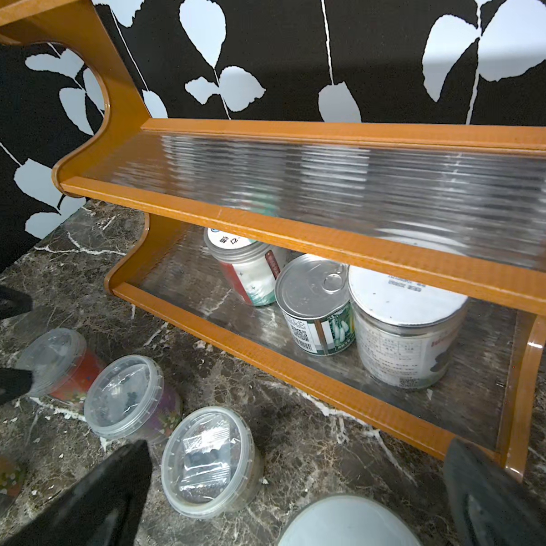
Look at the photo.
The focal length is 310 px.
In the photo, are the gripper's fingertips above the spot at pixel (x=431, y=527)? Yes.
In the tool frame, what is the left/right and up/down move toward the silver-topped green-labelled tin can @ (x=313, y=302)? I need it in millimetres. Right: 16 millimetres / down: 50 millimetres.
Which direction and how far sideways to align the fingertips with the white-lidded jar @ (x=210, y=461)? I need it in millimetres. Left: 63 millimetres.
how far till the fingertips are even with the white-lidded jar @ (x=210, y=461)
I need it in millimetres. 85 millimetres.
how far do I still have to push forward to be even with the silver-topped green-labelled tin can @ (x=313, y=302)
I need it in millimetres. 174 millimetres.
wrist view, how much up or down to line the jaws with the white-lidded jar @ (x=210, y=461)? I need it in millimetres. Down: 127 millimetres.
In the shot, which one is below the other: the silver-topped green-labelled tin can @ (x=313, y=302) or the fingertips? The fingertips.
